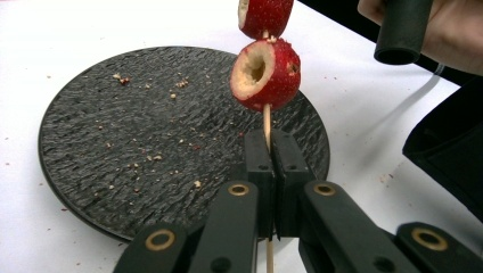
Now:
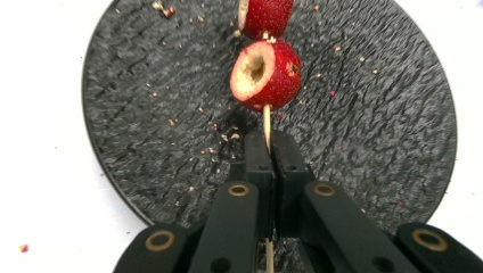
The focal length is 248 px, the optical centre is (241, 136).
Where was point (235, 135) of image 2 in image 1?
[158, 157]
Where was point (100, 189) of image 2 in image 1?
[36, 195]
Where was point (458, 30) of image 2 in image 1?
[344, 103]
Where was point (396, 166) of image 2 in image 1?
hidden
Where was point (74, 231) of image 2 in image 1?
out of view
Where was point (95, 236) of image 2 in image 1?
[17, 231]
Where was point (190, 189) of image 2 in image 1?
[111, 187]
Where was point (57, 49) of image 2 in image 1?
[35, 102]
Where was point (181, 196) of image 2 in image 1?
[101, 190]
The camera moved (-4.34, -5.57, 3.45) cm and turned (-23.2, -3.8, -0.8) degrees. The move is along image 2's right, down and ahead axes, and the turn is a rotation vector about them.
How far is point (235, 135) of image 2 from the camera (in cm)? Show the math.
Match in image 1: (158, 157)
Lens distortion: small
Corrected for the turn = (158, 157) rotated by (23.2, 3.8, 0.8) degrees = (173, 53)
Shift in y = 53 − 135 = -82 px
Pixels from centre = 53 − 136 = -83 px
Depth = (focal length × move down − pixels from centre × move ahead) / shift = (248 × (-5.57) − (-83) × 3.45) / (-82) = (-1381.36 − (-286.35)) / (-82) = -1095.01 / (-82) = 13.4 cm
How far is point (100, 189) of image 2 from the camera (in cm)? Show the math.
Match in image 1: (36, 195)
Lens distortion: small
Corrected for the turn = (36, 195) rotated by (23.2, 3.8, 0.8) degrees = (64, 90)
Shift in y = 90 − 189 = -99 px
Pixels from centre = 90 − 136 = -46 px
Depth = (focal length × move down − pixels from centre × move ahead) / shift = (248 × (-5.57) − (-46) × 3.45) / (-99) = (-1381.36 − (-158.7)) / (-99) = -1222.66 / (-99) = 12.4 cm
